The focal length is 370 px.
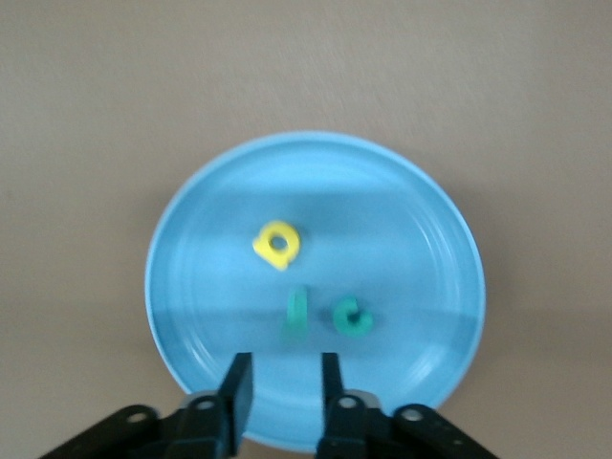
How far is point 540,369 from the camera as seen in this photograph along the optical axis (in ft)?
0.786

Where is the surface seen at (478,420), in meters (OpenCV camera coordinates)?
(0.116, 0.127, 0.251)

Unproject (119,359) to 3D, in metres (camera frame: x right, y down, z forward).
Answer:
(-0.134, 0.088, 0.259)

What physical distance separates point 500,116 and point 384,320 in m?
0.137

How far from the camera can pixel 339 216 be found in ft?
0.722

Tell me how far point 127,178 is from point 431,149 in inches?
7.30

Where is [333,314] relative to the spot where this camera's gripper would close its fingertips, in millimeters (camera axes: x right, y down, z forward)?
(25, -12, 67)

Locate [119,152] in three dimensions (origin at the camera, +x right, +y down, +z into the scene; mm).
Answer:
(-117, -50, 227)

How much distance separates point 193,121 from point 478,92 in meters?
0.165

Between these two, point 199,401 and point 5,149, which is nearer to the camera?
point 199,401

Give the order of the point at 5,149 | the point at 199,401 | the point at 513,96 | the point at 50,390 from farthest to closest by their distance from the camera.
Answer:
the point at 50,390 > the point at 5,149 > the point at 513,96 > the point at 199,401

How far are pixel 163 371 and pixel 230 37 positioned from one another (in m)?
0.221

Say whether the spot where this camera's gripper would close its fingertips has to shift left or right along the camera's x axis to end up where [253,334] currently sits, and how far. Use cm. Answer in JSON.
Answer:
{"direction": "left", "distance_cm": 2.5}

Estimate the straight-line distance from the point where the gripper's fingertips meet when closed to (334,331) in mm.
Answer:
77

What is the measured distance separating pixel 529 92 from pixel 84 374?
34.1cm

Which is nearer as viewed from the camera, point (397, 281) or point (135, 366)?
point (397, 281)

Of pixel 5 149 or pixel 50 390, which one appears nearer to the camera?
pixel 5 149

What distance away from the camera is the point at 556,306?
0.230m

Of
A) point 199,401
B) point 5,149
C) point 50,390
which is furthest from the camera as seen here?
point 50,390

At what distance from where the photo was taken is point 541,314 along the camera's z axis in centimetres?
23.1

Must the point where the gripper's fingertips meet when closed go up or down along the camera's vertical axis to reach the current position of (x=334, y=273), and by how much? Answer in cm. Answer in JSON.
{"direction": "up", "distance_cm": 3.7}

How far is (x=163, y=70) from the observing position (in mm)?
214

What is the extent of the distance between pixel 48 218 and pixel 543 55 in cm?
31.2

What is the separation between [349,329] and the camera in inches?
9.06

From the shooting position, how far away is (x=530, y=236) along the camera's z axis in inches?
8.71

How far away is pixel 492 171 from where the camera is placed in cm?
21.5

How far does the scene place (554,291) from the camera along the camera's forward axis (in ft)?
0.747
